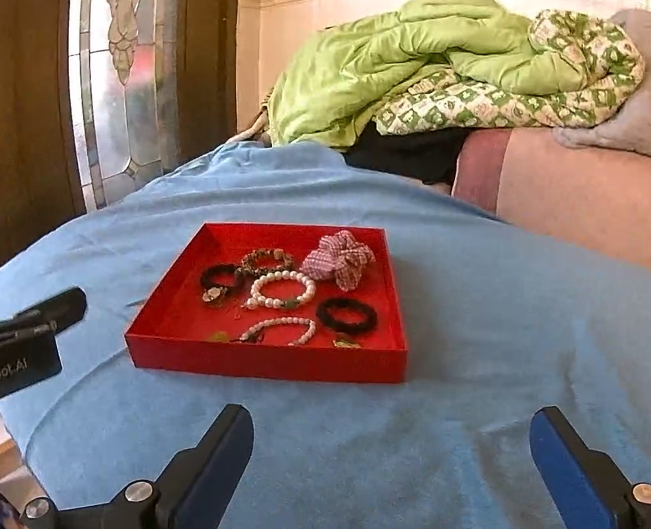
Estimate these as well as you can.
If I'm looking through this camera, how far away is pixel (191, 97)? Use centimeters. Close to 115.9 cm.
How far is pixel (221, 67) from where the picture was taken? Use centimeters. 119.6 cm from the camera.
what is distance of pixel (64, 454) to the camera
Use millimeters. 230 mm.
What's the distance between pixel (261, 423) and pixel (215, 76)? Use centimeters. Looks like 123.2 cm.
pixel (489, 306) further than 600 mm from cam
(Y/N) N
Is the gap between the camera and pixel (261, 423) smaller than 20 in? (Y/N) Y
